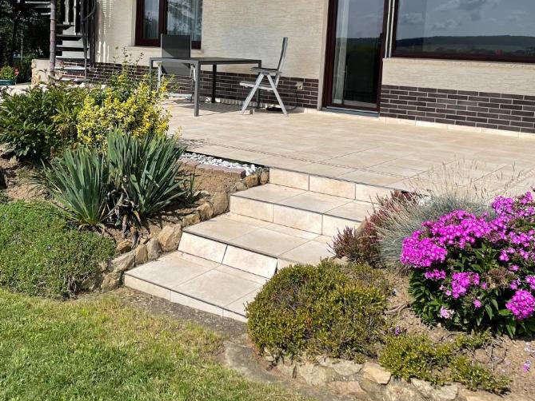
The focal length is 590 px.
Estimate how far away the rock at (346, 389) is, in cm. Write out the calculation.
Endpoints: (331, 386), (365, 392)
True size ≈ 15.9 cm
Size in the image = √((365 - 331)² + (392 - 386)²) = 35 px
Distance = focal length × true size / size in the image = 590 × 15.9 / 35 = 268.0 cm
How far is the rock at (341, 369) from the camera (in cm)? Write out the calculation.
Endpoints: (320, 364), (361, 369)
True size ≈ 19.4 cm
Size in the image = √((361 - 320)² + (369 - 364)²) = 41 px
Distance = focal length × true size / size in the image = 590 × 19.4 / 41 = 279.2 cm
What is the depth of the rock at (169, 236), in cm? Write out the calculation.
Endpoints: (170, 224), (170, 252)
True size ≈ 20.3 cm
Size in the image = 252 - 224 = 28 px
Distance = focal length × true size / size in the image = 590 × 20.3 / 28 = 427.8 cm
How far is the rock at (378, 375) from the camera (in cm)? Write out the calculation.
Endpoints: (362, 368), (390, 380)
True size ≈ 13.8 cm
Size in the image = √((390 - 362)² + (380 - 368)²) = 30 px
Distance = focal length × true size / size in the image = 590 × 13.8 / 30 = 271.4 cm
